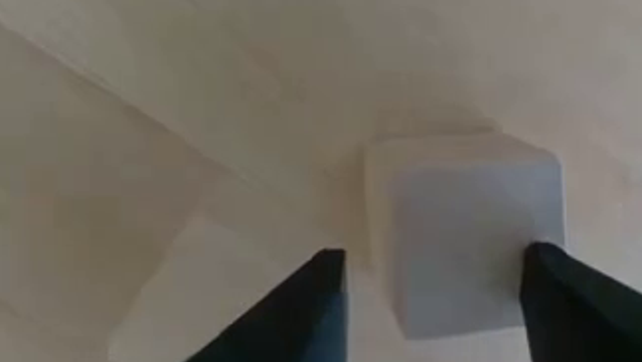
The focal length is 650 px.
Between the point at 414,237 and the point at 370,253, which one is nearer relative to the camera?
the point at 414,237

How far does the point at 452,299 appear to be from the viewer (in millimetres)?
108

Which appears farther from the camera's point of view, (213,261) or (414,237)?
(213,261)

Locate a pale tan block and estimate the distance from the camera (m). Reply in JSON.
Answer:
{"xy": [460, 231], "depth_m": 0.106}

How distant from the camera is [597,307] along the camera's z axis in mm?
78

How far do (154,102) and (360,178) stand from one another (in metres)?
0.041

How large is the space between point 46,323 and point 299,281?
0.206ft

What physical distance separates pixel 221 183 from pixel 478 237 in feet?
0.159

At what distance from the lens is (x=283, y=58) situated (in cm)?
11.8

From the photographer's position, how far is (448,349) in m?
0.134

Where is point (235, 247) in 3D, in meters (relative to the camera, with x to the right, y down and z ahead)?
(-0.016, 0.013, 0.125)

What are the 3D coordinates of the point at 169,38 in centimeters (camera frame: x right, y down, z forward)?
(-2.7, -2.5, 11.6)

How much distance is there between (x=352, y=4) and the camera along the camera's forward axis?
0.116 meters

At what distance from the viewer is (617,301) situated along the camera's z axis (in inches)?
3.13

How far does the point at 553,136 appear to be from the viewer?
12.5 centimetres

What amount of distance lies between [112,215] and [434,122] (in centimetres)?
6.3

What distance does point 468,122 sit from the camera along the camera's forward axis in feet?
0.403
